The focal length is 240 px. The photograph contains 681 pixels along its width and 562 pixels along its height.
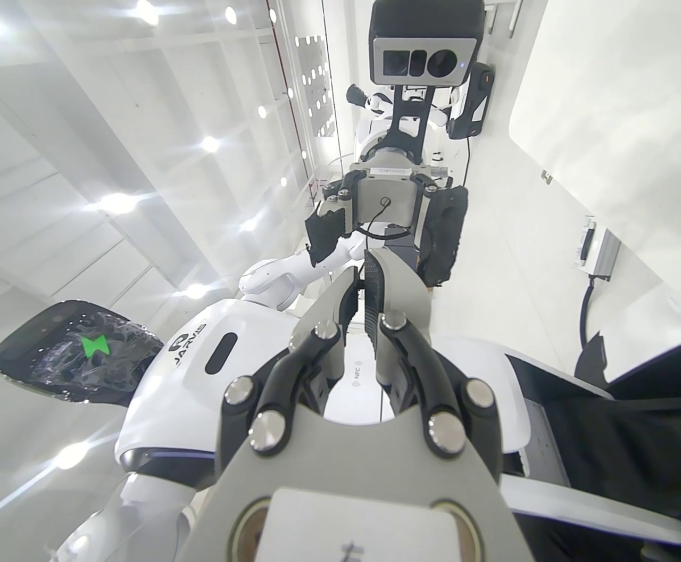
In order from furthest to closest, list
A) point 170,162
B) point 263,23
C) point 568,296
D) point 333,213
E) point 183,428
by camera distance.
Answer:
point 263,23 → point 170,162 → point 568,296 → point 183,428 → point 333,213

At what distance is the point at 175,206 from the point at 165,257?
0.96 m

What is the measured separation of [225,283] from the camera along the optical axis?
17.614ft

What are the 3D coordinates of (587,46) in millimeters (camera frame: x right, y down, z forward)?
(312, -298, 324)

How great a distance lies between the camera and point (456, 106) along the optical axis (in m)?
2.60

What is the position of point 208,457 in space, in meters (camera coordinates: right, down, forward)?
(-0.219, 0.281, 0.341)

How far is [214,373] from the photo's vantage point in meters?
0.37

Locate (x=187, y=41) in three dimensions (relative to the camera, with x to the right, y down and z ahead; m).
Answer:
(-3.055, -3.879, 4.158)

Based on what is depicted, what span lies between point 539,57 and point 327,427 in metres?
0.66

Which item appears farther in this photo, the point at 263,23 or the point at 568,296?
the point at 263,23

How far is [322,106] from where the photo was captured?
685.1cm

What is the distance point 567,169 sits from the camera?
35.1 cm

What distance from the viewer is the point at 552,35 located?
1.325ft

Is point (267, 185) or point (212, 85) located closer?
point (212, 85)

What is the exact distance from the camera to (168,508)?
13.06 inches

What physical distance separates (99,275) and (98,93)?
8.377 ft

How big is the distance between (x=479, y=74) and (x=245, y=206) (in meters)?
5.22

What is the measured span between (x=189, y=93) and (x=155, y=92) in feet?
1.84

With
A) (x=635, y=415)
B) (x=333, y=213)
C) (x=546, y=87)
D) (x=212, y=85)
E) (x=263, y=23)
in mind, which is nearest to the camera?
(x=333, y=213)

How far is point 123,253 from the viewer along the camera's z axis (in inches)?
149.02

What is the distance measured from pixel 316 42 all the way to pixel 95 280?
690.9 centimetres

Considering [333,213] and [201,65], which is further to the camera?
[201,65]

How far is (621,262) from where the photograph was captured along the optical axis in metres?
0.95
